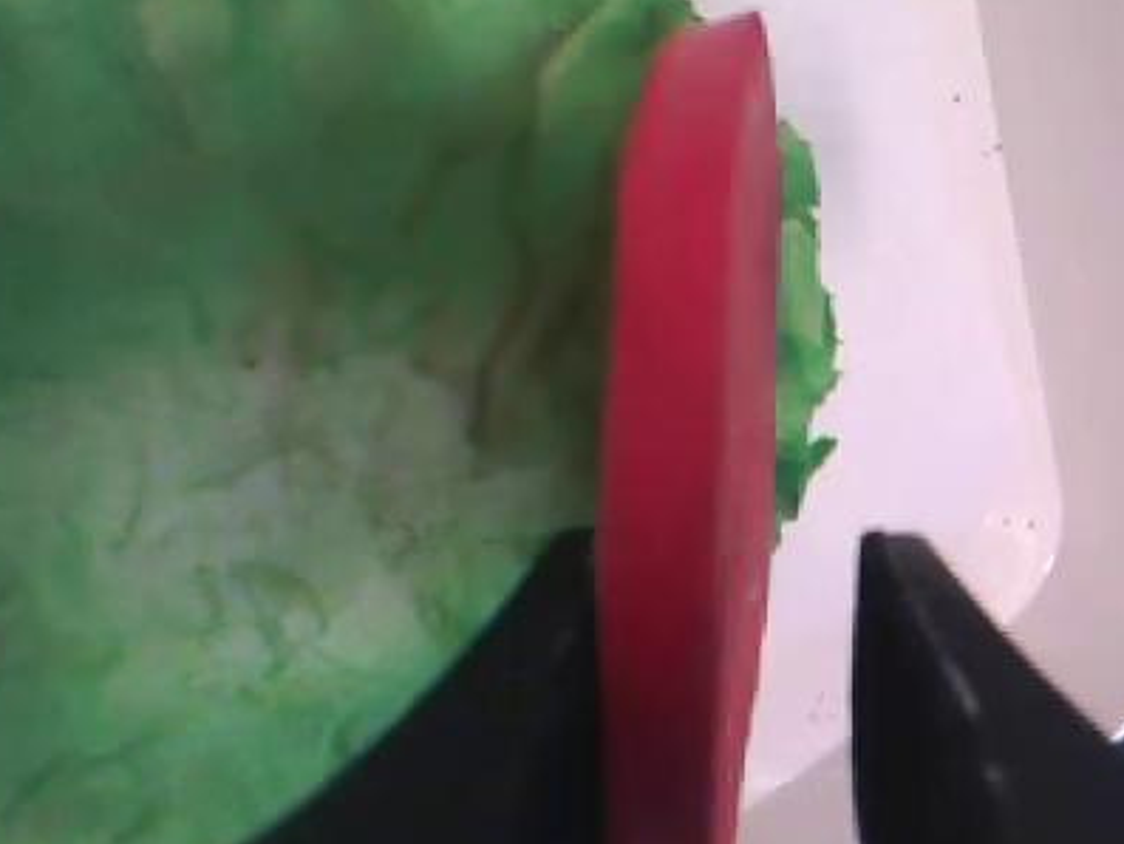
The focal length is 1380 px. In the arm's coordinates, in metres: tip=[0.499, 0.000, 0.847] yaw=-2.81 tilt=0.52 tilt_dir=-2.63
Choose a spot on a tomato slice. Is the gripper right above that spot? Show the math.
Tomato slice: at (689, 502)
Going straight down, the gripper lands at: (545, 416)
Error right in the picture ≈ -0.017 m, ignoring height (the point only appears right of the landing spot because of the viewpoint)
Error up in the picture ≈ 0.022 m, ignoring height (the point only appears below the landing spot because of the viewpoint)
Picture right, in the arm's axes = (cos(yaw), sin(yaw)) = (cos(-2.81), sin(-2.81)) = (-0.946, -0.326)
Picture up, in the arm's axes = (-sin(yaw), cos(yaw)) = (0.326, -0.946)
Move = error right * picture right + error up * picture up = -0.017 * (-0.946, -0.326) + 0.022 * (0.326, -0.946) = (0.023, -0.015) m
New position = tip + move = (0.499, 0.000) + (0.023, -0.015) = (0.522, -0.015) m
Distance to move = sqrt(0.023^2 + (-0.015)^2) = 0.027 m
Lined up (within 0.02 m)? 0.027 >= 0.02, so no
